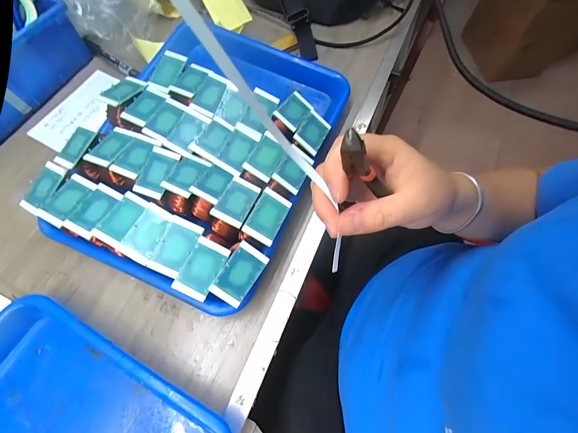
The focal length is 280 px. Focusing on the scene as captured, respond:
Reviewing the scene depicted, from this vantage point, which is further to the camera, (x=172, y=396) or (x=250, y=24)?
(x=250, y=24)

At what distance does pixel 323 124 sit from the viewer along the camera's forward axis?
31.2cm

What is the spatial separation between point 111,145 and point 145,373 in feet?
0.725

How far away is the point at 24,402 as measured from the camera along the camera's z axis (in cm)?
24.9

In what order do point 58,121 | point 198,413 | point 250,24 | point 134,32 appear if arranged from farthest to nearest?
point 250,24
point 134,32
point 58,121
point 198,413

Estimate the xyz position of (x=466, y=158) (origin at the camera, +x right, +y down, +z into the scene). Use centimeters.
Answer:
(98.0, -32.0, 154.8)

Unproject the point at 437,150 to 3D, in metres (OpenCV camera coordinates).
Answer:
(0.790, -0.354, 1.491)

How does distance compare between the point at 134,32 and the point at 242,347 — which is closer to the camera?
the point at 242,347

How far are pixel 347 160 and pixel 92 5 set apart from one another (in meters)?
0.460

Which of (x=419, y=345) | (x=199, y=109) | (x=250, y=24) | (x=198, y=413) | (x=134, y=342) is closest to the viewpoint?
(x=198, y=413)

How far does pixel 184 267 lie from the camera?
0.240 metres

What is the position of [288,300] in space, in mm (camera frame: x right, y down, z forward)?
(0, 85, 283)

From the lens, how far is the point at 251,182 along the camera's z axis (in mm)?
282

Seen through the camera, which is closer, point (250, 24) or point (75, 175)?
point (75, 175)

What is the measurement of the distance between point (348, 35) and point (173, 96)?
1.081 feet

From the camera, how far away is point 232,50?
384mm

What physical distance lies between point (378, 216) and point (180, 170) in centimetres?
20.2

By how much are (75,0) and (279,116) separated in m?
0.341

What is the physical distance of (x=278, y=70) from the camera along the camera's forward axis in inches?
15.26

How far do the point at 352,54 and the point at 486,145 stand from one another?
142.8 cm

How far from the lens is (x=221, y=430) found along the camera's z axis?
22.0 centimetres

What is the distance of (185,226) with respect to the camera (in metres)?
0.253

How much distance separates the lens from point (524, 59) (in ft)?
4.359
